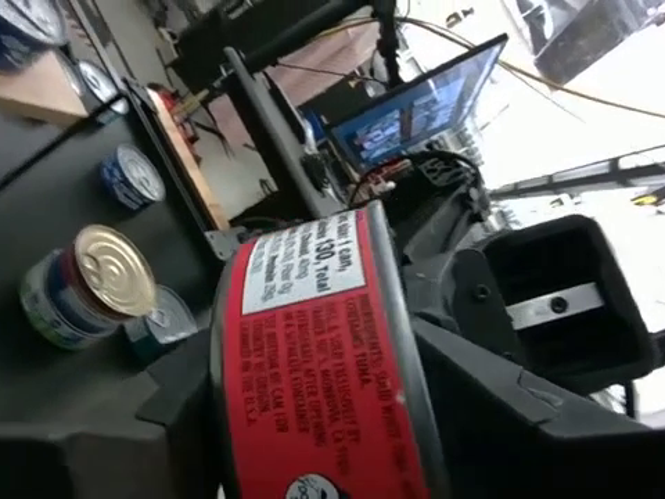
The left-right offset of the silver can lid @ (x=114, y=268) with respect to the end effector is 0.151 metres to the left.
From where the picture was taken, the silver can lid @ (x=114, y=268) is about 0.380 metres away.
